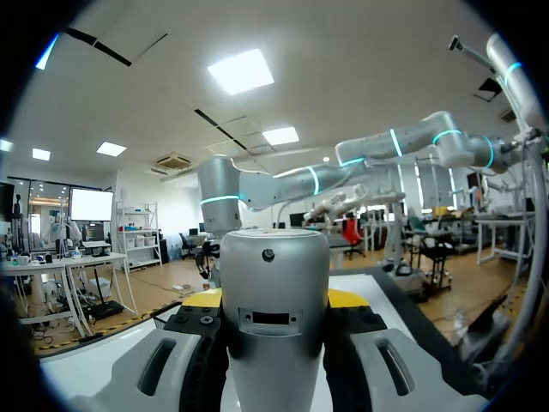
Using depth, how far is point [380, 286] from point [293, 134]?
About 3.259 m apart.
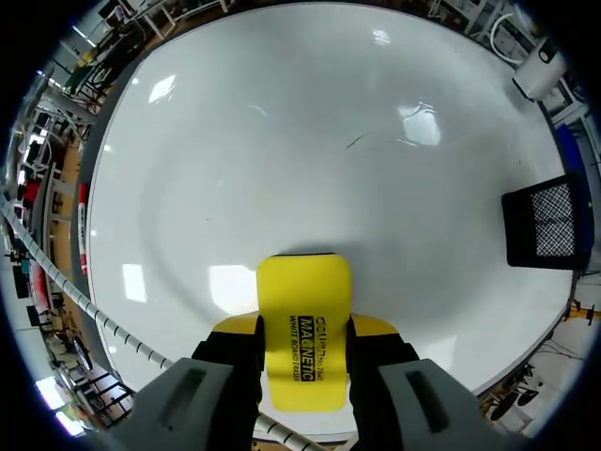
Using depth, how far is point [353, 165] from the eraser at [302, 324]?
About 0.104 m apart.
